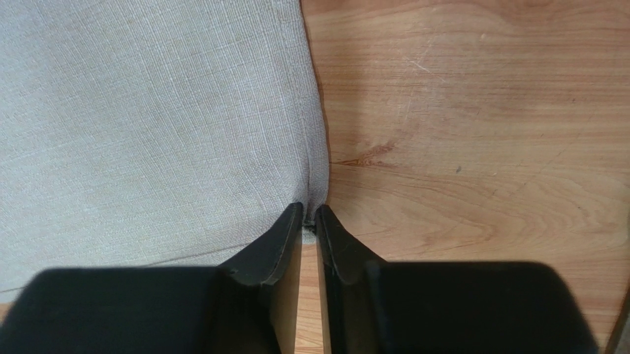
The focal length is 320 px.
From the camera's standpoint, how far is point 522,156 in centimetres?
13.0

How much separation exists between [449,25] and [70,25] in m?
0.144

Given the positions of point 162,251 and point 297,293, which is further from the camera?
point 162,251

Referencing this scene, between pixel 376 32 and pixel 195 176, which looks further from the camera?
pixel 195 176

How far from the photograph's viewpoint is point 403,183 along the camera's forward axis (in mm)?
141

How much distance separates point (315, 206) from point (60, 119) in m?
0.123

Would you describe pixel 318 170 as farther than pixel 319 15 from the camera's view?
Yes

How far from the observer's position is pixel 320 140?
13.4 centimetres

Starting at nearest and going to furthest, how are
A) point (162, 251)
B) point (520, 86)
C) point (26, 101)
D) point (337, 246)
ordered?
point (337, 246) < point (520, 86) < point (26, 101) < point (162, 251)

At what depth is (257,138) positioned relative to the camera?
0.450 feet

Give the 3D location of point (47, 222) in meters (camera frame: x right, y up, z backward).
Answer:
(-0.145, -0.026, -0.173)

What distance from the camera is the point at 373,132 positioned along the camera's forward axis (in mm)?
132

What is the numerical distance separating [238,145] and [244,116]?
14 mm

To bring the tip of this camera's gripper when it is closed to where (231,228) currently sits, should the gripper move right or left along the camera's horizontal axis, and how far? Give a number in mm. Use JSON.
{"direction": "left", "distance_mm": 40}

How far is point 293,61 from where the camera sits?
0.121 m

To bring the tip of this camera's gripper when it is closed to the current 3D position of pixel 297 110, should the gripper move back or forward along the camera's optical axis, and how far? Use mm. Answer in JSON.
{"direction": "back", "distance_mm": 20}

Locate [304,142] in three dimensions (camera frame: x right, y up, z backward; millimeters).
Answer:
(-3, 14, -135)

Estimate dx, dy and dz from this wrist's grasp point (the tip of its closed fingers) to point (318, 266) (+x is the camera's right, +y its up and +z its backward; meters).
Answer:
(0.005, -0.030, -0.017)

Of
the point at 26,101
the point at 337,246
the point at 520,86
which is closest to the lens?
the point at 337,246

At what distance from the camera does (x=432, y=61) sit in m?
0.117

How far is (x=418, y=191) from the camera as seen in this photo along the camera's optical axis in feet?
0.466

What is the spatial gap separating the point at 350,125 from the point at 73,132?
0.417ft

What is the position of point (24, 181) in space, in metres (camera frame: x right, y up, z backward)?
(-0.147, -0.003, -0.161)

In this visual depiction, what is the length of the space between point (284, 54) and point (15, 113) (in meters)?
0.128

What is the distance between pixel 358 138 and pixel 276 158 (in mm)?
36

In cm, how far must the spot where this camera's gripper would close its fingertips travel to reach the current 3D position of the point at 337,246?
5.6

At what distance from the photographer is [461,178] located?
0.137 meters
